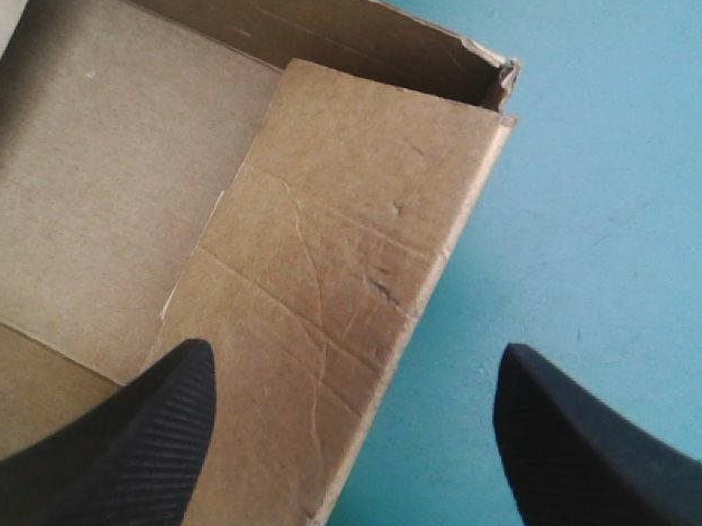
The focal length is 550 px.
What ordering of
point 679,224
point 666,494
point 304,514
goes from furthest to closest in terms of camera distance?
1. point 679,224
2. point 304,514
3. point 666,494

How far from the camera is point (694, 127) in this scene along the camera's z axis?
247mm

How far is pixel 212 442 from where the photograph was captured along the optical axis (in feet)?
0.65

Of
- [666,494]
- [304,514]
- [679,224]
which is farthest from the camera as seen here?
[679,224]

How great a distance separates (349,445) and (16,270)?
21.6cm

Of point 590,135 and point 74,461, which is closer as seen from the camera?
point 74,461

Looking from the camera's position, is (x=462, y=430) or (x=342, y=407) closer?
(x=342, y=407)

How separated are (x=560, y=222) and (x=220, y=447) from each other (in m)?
0.17

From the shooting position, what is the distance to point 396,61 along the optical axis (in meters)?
0.20

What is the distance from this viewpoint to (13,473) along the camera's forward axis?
2.78 inches

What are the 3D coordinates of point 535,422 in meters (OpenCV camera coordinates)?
(0.033, 0.029, 0.101)

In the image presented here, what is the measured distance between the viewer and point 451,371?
0.864 ft

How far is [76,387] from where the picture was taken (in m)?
0.27

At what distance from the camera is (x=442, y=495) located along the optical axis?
266mm

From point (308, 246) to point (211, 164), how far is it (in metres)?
0.11

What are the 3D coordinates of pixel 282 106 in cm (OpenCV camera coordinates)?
(-2.7, -6.3, 21.9)

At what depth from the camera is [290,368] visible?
184mm

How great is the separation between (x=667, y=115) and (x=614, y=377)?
4.75 inches

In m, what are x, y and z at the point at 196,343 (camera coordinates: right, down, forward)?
(-0.032, 0.017, 0.115)

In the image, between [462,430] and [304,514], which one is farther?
[462,430]

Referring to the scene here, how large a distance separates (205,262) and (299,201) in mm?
52

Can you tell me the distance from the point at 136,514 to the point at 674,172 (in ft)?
0.83

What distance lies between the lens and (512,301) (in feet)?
0.85
